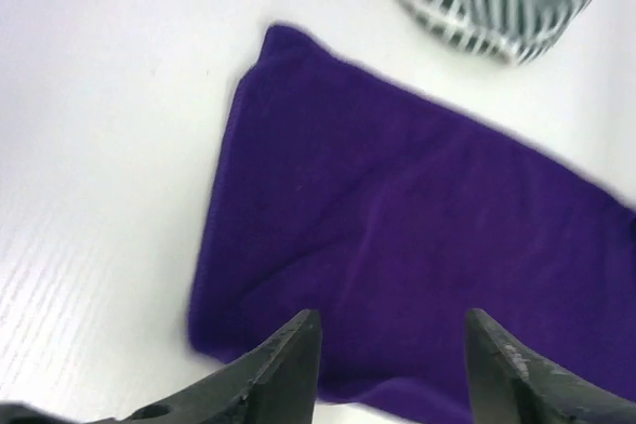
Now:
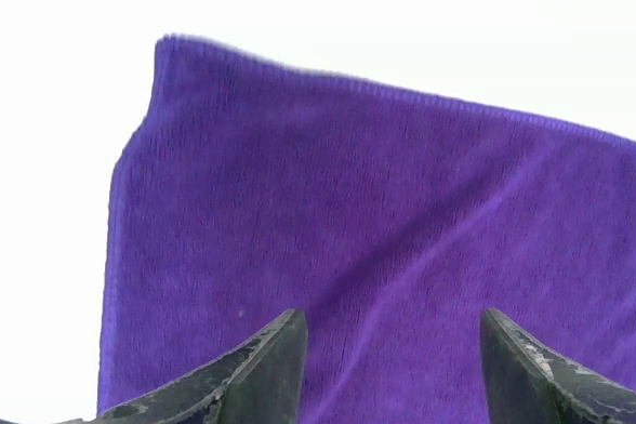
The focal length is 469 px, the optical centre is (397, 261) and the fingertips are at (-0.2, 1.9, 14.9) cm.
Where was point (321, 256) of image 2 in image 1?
[347, 162]
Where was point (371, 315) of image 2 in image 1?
[378, 199]
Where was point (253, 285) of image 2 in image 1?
[307, 172]
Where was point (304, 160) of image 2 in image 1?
[337, 104]
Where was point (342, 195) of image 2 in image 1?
[359, 129]
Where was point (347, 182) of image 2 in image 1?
[361, 122]
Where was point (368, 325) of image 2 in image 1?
[376, 204]
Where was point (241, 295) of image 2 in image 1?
[300, 176]
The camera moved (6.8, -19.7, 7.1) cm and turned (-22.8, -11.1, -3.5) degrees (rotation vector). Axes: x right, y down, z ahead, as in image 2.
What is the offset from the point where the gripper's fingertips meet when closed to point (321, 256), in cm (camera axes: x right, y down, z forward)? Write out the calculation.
Match in image 1: (347, 162)
Lens distortion: small
With the camera's turn undone = (347, 162) rotated by (22.8, 11.1, 3.5) degrees = (452, -65)
Parallax in y = -65 − 256 = -321 px
Pixels from centre = -65 − 261 = -326 px
Depth = (focal length × move down − pixels from centre × move ahead) ÷ parallax = (469 × (-19.7) − (-326) × 7.1) ÷ (-321) = (-9239.3 − (-2314.6)) ÷ (-321) = -6924.7 ÷ (-321) = 21.6 cm
Right of the camera = (x − centre x) × depth ÷ focal length = (321 − 397) × 21.6 ÷ 469 = -3.5 cm
Down from the camera = (y − centre y) × depth ÷ focal length = (256 − 261) × 21.6 ÷ 469 = -0.2 cm
Offset = (right, down, depth) − fingertips = (-3.5, -0.2, 21.6) − (-0.2, 1.9, 14.9) = (-3.3, -2.1, 6.7) cm
Is that point where the fingertips would close? no
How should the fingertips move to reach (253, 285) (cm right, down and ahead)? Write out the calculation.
Match in image 1: (307, 172)
Lens distortion: small
With the camera's turn undone = (307, 172) rotated by (22.8, 11.1, 3.5) degrees = (405, -50)
Parallax in y = -50 − 285 = -335 px
Pixels from centre = -50 − 261 = -311 px
Depth = (focal length × move down − pixels from centre × move ahead) ÷ parallax = (469 × (-19.7) − (-311) × 7.1) ÷ (-335) = (-9239.3 − (-2208.1)) ÷ (-335) = -7031.2 ÷ (-335) = 21.0 cm
Right of the camera = (x − centre x) × depth ÷ focal length = (253 − 397) × 21.0 ÷ 469 = -6.4 cm
Down from the camera = (y − centre y) × depth ÷ focal length = (285 − 261) × 21.0 ÷ 469 = 1.1 cm
Offset = (right, down, depth) − fingertips = (-6.4, 1.1, 21.0) − (-0.2, 1.9, 14.9) = (-6.2, -0.8, 6.1) cm
Is that point where the fingertips would close? no
